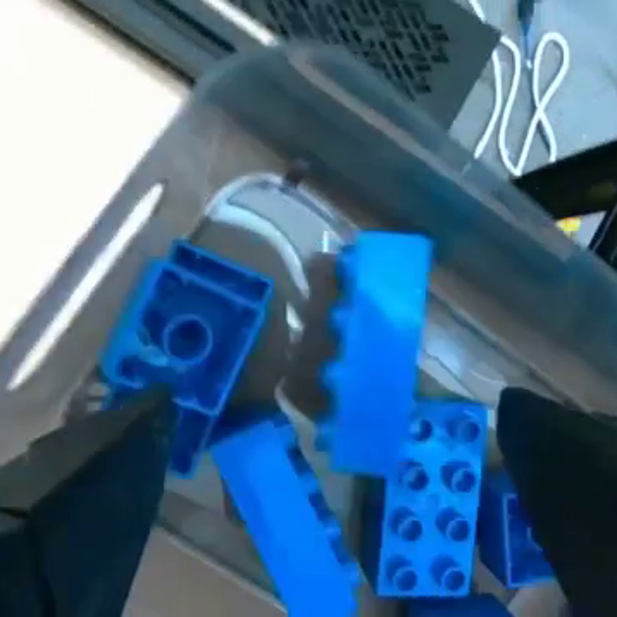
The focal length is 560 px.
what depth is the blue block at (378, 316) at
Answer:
About 0.155m.
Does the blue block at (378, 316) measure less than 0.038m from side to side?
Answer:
Yes.
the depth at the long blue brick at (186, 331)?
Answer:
About 0.145m.
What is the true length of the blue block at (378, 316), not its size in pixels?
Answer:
About 0.068m.
